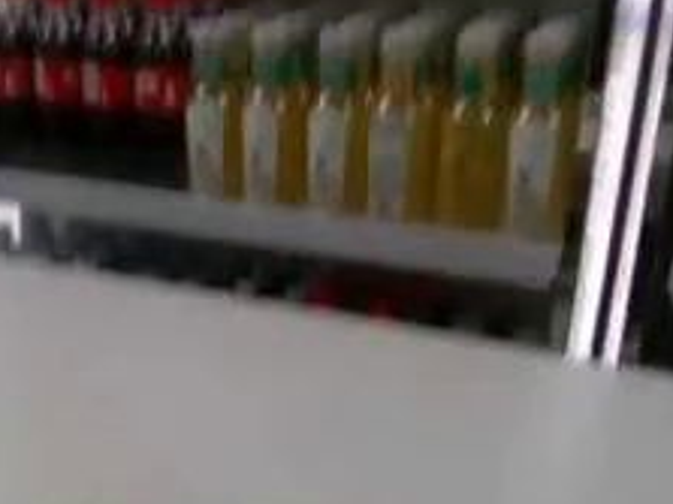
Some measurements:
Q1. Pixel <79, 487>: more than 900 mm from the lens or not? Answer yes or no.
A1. no

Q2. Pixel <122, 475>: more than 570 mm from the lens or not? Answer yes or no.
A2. no

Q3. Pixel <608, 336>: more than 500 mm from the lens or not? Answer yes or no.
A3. yes

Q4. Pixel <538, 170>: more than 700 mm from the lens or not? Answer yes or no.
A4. yes

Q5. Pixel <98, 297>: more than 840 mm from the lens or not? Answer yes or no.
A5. no

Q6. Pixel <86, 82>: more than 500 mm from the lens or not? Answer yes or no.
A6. yes

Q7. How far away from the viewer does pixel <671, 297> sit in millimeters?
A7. ~988 mm

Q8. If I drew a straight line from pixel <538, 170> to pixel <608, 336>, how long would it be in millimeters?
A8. ~183 mm

